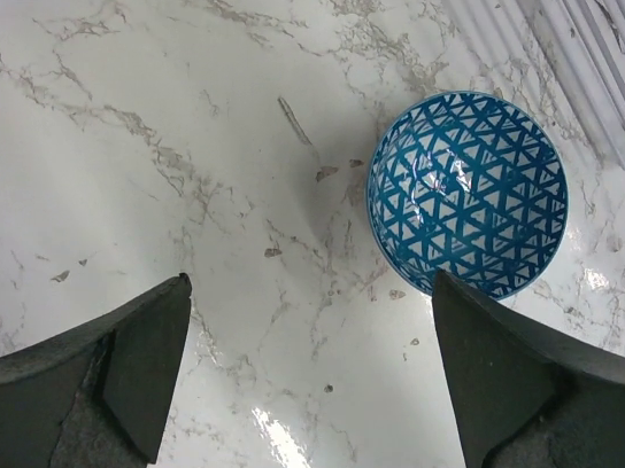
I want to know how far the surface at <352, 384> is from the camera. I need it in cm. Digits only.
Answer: 29
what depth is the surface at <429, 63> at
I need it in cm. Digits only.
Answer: 30
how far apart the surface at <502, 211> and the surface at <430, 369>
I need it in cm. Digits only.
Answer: 11
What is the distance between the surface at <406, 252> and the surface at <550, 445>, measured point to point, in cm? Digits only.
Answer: 20
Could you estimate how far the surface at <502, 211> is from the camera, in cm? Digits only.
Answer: 28
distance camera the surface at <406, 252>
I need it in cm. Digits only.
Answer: 27
